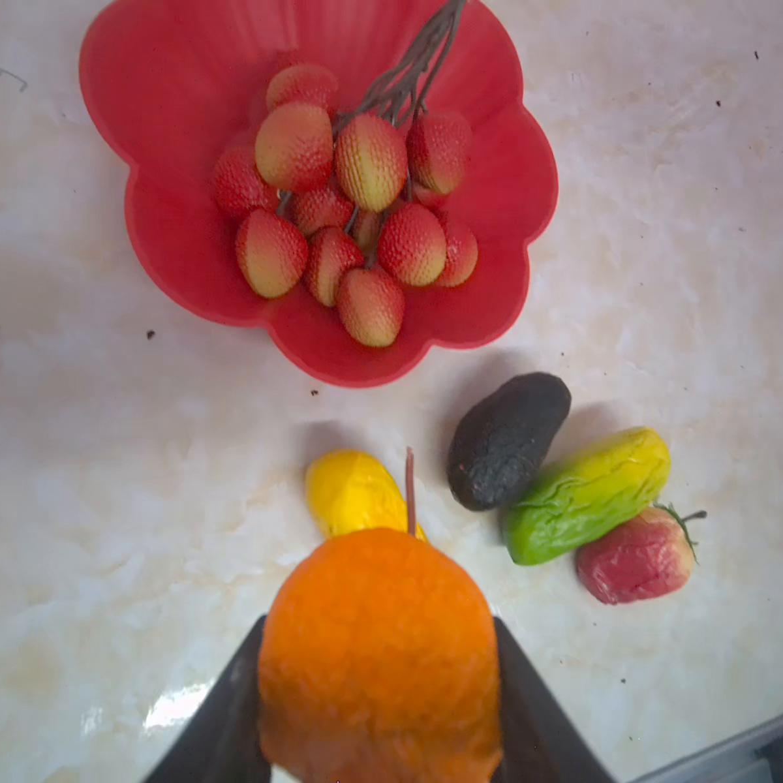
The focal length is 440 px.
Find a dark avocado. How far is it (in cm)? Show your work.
Pixel: (504, 433)
Opposite edges: (466, 507), (537, 372)
Apparent size = sqrt((537 - 466)^2 + (507 - 372)^2) = 153 px
Actual size ≈ 8.9 cm
Distance from the camera = focal length * actual size / apparent size = 440 * 8.9 / 153 = 25.6 cm
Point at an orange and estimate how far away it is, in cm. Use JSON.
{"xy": [377, 659], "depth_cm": 7.0}
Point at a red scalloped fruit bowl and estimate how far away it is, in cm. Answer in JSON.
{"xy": [177, 61], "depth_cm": 22.9}
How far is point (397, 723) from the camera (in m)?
0.069
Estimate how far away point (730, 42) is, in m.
0.435
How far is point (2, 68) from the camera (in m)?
0.231
